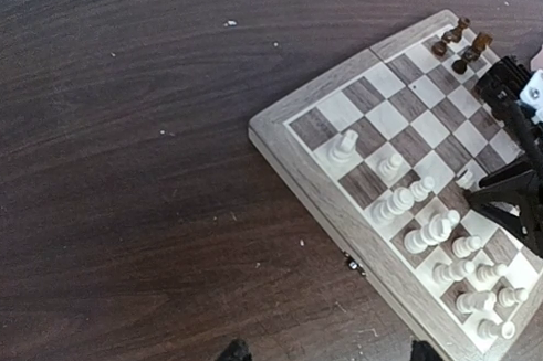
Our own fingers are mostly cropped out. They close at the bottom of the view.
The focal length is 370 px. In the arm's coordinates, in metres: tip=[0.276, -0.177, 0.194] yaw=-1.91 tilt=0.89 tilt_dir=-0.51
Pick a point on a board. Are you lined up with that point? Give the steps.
Board: pixel (395, 94)
Spot straight below the gripper: (280, 342)
Error right in the image: about 0.092 m
Error up in the image: about 0.213 m
Image right, in the arm's axes = (cos(yaw), sin(yaw)) = (cos(-1.91), sin(-1.91)) = (-0.333, -0.943)
Image up, in the arm's axes = (-sin(yaw), cos(yaw)) = (0.943, -0.333)
Move = error right * image right + error up * image up = 0.092 * (-0.333, -0.943) + 0.213 * (0.943, -0.333) = (0.170, -0.158) m
New position = tip + move = (0.276, -0.177) + (0.170, -0.158) = (0.446, -0.335) m
Length of the move = sqrt(0.170^2 + (-0.158)^2) = 0.232 m
Lined up (within 0.02 m)? 0.232 >= 0.02, so no
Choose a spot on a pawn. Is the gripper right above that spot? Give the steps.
Pawn: pixel (488, 329)
Spot straight below the gripper: (280, 342)
Error right in the image: about 0.159 m
Error up in the image: about 0.003 m
Image right, in the arm's axes = (cos(yaw), sin(yaw)) = (cos(-1.91), sin(-1.91)) = (-0.333, -0.943)
Image up, in the arm's axes = (-sin(yaw), cos(yaw)) = (0.943, -0.333)
Move = error right * image right + error up * image up = 0.159 * (-0.333, -0.943) + 0.003 * (0.943, -0.333) = (-0.050, -0.151) m
New position = tip + move = (0.276, -0.177) + (-0.050, -0.151) = (0.226, -0.328) m
Length of the move = sqrt((-0.050)^2 + (-0.151)^2) = 0.159 m
Lined up (within 0.02 m)? 0.159 >= 0.02, so no
